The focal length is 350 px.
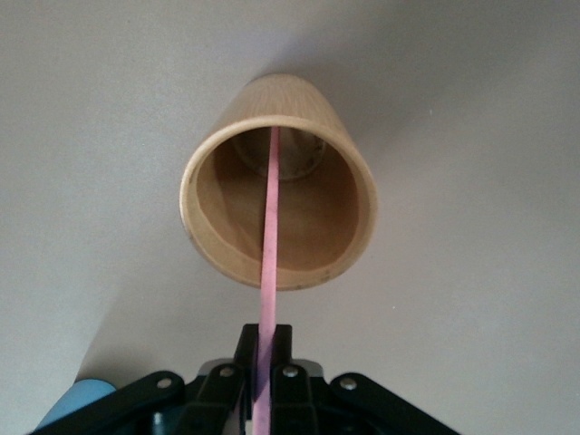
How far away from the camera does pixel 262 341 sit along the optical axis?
0.145 metres

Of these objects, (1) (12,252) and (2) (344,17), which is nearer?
(2) (344,17)

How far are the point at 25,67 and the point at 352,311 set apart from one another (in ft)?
1.062

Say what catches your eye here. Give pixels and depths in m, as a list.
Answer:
- orange-brown cup (317, 213): 0.203 m
- pink chopstick (269, 227): 0.171 m

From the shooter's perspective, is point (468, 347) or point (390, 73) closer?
point (390, 73)

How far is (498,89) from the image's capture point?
24.6cm

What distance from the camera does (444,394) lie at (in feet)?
1.347

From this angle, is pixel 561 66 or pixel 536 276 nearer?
pixel 561 66

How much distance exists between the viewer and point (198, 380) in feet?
0.394

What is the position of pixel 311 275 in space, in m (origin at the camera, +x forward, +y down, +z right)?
(0.162, 0.026, 0.009)

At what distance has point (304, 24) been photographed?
22.4 centimetres

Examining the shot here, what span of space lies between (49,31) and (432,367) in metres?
0.453

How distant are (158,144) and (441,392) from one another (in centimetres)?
40.7

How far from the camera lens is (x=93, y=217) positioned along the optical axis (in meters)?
0.287

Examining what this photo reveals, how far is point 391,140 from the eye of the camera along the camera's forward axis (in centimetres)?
26.2

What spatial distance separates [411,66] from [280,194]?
4.93 inches

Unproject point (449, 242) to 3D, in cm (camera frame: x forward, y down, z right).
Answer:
(30.8, 2.1, 13.9)

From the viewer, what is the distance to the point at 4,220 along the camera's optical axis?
28.6 cm
